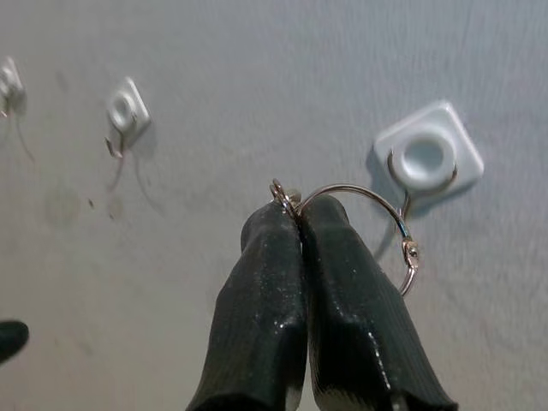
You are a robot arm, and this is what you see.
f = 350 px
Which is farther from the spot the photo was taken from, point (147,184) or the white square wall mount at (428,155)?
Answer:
point (147,184)
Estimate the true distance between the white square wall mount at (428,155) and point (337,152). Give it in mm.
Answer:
approx. 45 mm
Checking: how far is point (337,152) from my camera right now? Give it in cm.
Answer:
approx. 18.3 cm
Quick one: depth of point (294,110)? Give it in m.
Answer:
approx. 0.195 m
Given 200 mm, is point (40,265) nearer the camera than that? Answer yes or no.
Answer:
no
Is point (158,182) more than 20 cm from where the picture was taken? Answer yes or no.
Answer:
yes
